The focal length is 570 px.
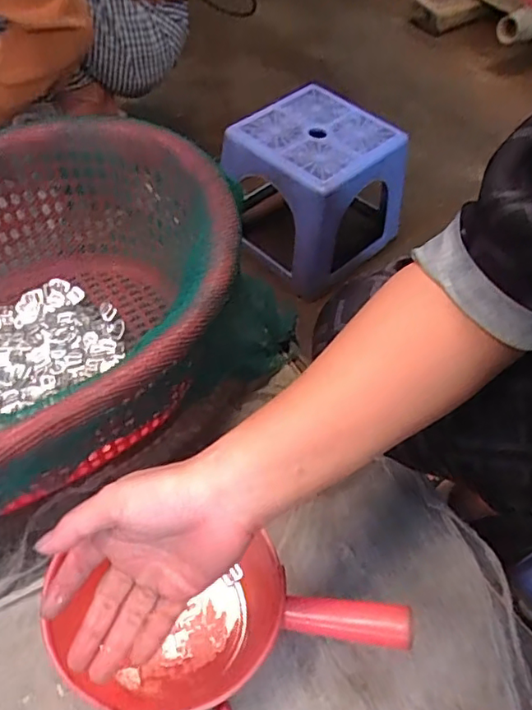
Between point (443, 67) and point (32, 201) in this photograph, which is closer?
point (32, 201)

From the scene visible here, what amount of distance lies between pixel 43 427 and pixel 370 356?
27.1cm

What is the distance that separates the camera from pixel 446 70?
1.333 meters

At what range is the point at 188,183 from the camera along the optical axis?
62.9 cm

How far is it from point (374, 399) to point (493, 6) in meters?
1.575

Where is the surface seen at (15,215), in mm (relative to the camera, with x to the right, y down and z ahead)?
(-318, -176, 728)

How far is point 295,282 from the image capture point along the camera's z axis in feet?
3.096

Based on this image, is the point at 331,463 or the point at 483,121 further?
the point at 483,121

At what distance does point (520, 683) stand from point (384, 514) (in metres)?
0.184

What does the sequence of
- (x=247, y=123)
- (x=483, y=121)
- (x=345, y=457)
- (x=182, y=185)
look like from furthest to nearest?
(x=483, y=121)
(x=247, y=123)
(x=182, y=185)
(x=345, y=457)

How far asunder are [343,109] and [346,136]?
0.061m

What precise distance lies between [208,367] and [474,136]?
0.952 metres

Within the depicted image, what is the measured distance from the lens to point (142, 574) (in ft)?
1.125

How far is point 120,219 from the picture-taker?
741mm

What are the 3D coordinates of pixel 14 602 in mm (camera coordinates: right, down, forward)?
(-236, 233, 536)

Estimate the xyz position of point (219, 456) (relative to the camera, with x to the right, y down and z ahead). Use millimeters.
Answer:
(-25, 56, 316)

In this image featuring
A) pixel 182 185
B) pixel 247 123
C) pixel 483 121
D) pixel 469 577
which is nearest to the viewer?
pixel 469 577

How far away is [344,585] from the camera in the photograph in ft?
1.849

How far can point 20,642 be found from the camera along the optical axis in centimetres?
53.0

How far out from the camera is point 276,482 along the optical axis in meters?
0.319

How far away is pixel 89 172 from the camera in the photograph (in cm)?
68.6

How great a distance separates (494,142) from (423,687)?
3.746ft

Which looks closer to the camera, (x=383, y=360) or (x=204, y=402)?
(x=383, y=360)
